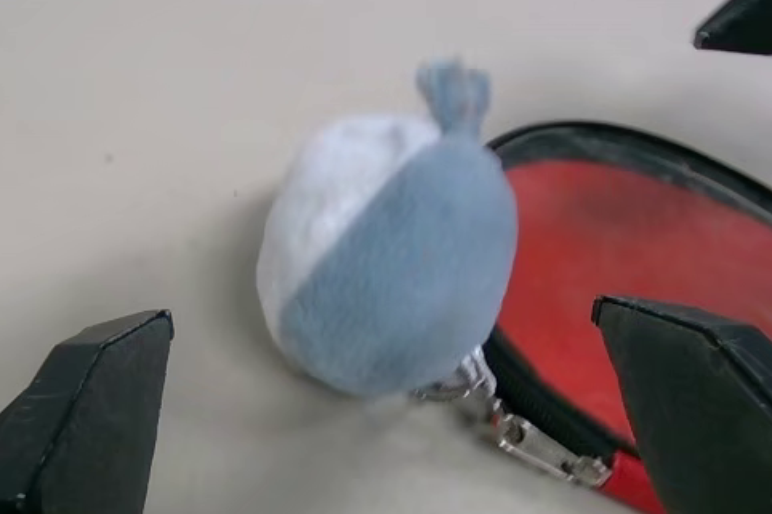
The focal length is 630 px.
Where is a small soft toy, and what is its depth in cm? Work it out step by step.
Position in the image: (390, 248)
Edge pixels: (358, 118), (416, 387)
Apparent size = √((416 − 358)² + (387 − 118)²) = 275 px
Real size ≈ 6.7 cm
Depth = focal length × real size / apparent size = 630 × 6.7 / 275 = 15.3 cm
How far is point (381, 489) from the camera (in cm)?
17.2
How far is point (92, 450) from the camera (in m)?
0.07
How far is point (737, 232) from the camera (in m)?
0.26
